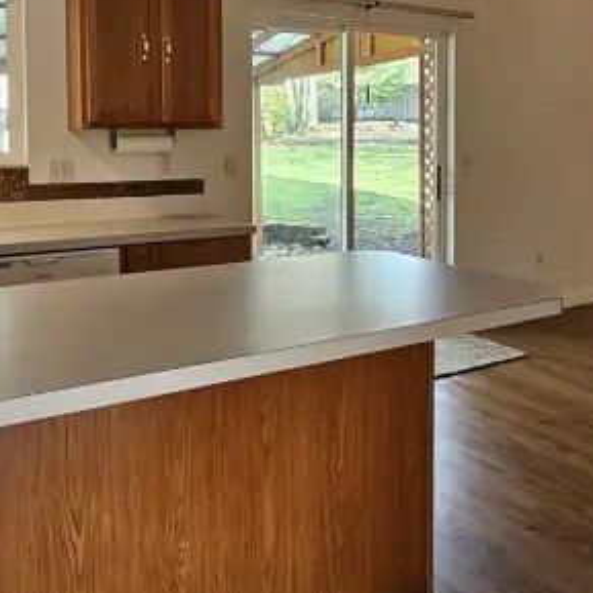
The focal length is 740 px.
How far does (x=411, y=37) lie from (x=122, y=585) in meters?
4.04

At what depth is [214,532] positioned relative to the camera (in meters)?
1.82

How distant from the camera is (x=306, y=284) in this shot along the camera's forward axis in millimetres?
2116

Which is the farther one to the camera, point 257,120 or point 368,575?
point 257,120

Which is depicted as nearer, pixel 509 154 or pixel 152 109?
pixel 152 109

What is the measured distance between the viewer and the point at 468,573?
2.48 meters

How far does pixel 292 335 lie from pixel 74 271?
196 centimetres

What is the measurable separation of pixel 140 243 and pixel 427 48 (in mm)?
2635

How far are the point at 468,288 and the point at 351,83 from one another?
2.96 metres

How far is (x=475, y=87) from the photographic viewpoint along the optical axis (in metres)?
5.00

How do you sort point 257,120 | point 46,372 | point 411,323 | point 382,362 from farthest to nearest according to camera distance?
point 257,120, point 382,362, point 411,323, point 46,372

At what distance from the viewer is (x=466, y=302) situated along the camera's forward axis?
181 cm

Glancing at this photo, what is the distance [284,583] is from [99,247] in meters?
1.83

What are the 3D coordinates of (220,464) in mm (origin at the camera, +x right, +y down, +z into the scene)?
(-164, 365, 1794)

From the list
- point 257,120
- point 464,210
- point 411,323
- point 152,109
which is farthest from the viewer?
point 464,210

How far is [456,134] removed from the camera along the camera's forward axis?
195 inches

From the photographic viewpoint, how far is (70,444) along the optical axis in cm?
162

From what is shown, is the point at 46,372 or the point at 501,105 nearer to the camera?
the point at 46,372

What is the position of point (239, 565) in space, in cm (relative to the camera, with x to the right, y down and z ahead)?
(-12, 60, 187)

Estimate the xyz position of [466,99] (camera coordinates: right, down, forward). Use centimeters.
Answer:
(120, -138, 498)

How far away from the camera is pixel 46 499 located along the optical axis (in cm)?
162

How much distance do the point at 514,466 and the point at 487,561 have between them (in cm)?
70

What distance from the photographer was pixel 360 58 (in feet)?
15.2
